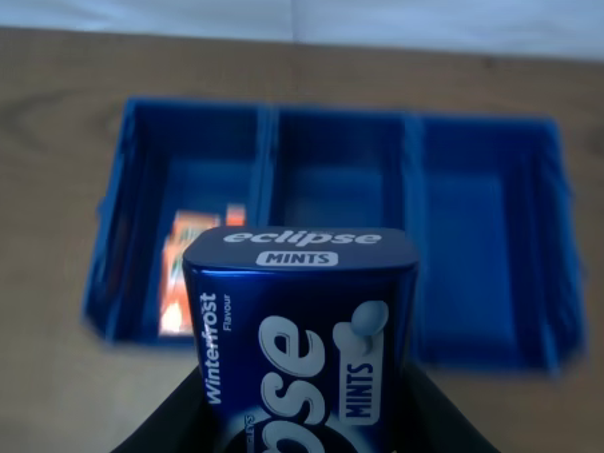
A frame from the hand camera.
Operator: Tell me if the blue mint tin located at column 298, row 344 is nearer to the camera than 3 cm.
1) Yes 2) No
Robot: 2) No
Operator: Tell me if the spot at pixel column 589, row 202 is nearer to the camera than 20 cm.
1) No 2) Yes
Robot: 1) No
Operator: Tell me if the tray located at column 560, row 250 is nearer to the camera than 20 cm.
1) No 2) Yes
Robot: 1) No
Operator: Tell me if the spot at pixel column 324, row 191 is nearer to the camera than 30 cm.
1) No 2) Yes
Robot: 1) No
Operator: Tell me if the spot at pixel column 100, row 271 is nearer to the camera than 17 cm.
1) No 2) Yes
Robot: 1) No
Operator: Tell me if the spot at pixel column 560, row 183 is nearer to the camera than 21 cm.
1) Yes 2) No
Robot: 2) No
